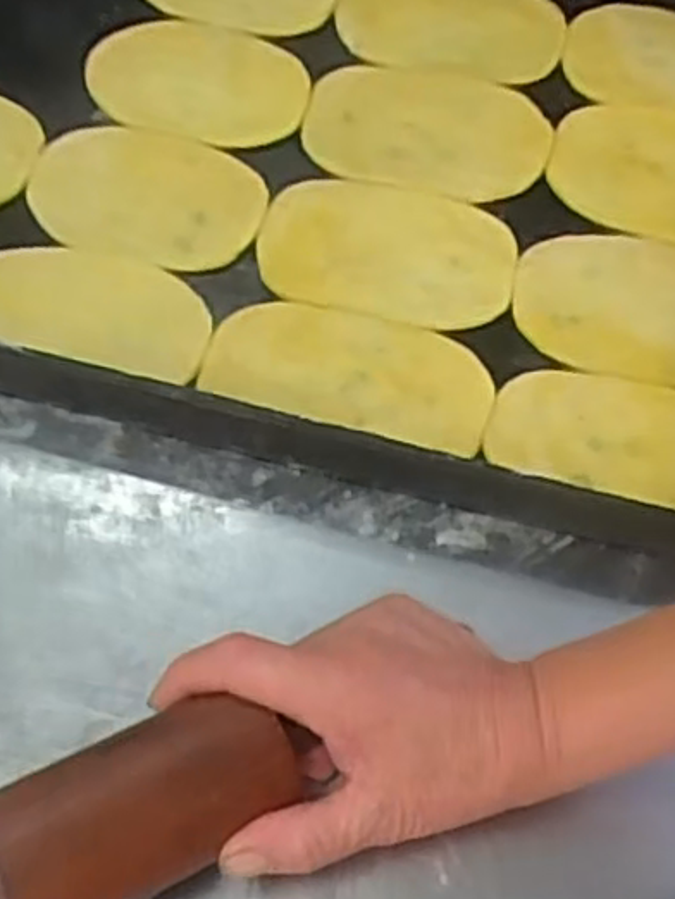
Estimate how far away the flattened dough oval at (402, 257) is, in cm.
59.6
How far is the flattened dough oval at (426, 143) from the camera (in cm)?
64.2
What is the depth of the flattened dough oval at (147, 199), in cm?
60.0
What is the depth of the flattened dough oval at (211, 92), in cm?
64.5
